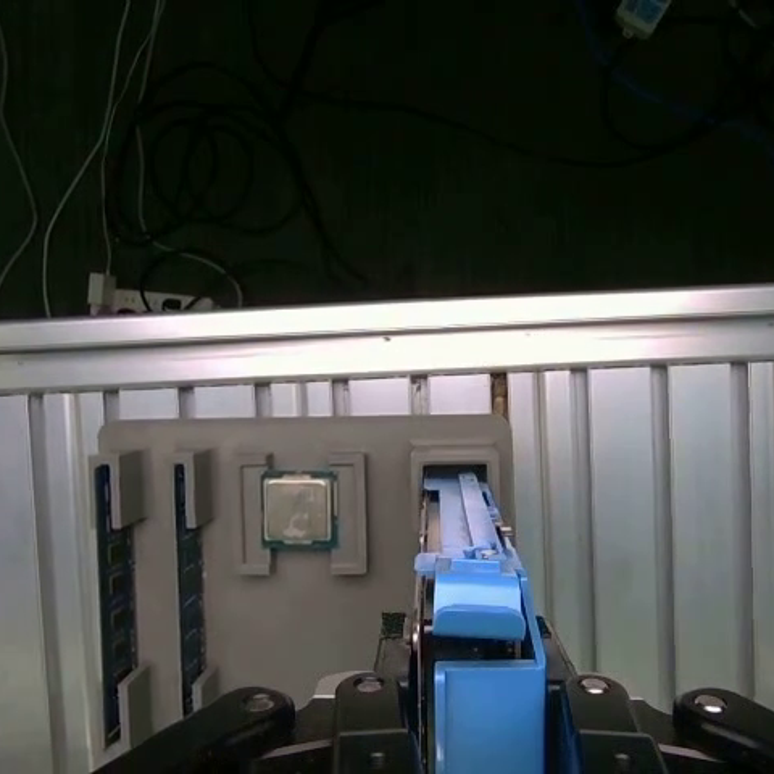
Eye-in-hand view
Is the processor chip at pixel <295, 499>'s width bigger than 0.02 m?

Yes.

